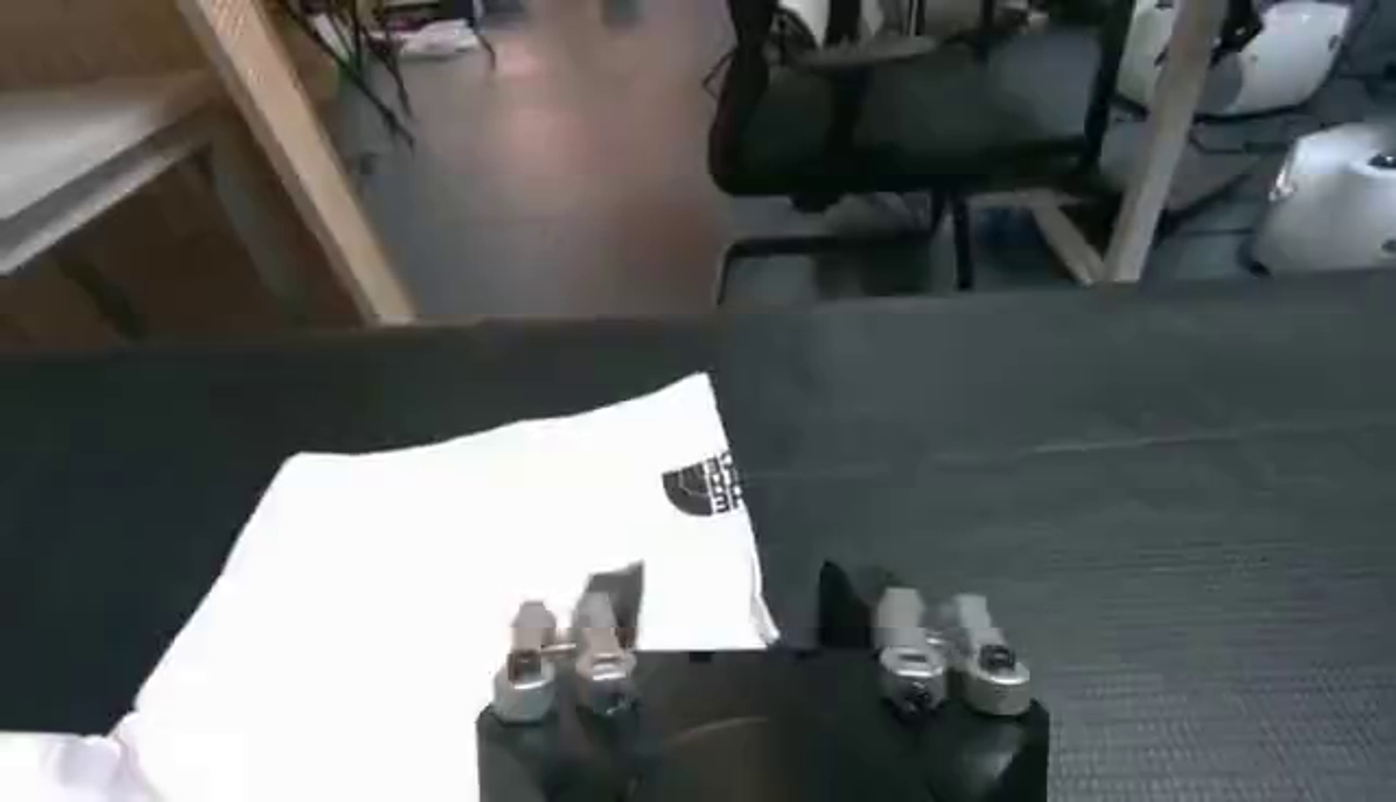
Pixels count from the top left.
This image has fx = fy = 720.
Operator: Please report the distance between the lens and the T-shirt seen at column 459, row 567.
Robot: Approximately 24.5 cm.
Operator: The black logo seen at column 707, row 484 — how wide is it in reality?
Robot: Approximately 2.5 cm.
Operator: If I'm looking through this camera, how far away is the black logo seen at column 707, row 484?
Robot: Approximately 25.8 cm.
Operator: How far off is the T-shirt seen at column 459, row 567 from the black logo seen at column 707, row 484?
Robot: Approximately 9.1 cm.
